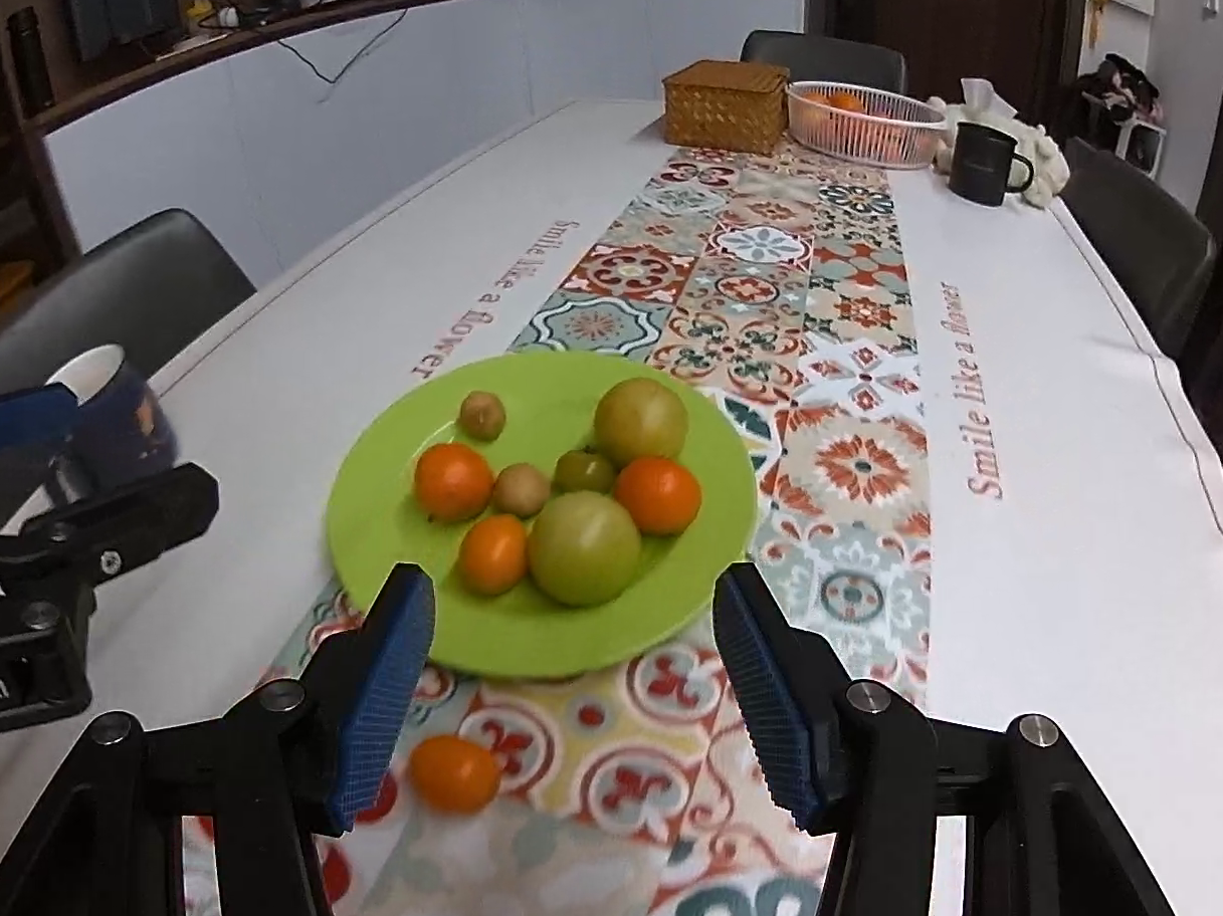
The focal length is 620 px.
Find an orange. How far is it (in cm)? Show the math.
Location: (662, 495)
Edge pixels: (634, 460), (685, 528)
Size in pixels = √((685 − 634)² + (528 − 460)²) = 85 px
Actual size ≈ 3.9 cm
Depth = focal length × actual size ÷ size in pixels = 620 × 3.9 ÷ 85 = 28.4 cm
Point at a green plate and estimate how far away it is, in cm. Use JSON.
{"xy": [517, 636], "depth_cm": 24.7}
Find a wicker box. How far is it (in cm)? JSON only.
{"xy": [718, 104], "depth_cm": 74.7}
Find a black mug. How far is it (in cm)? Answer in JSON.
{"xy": [980, 164], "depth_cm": 62.1}
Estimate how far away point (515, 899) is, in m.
0.17
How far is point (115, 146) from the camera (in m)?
0.71
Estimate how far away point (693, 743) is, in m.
0.22
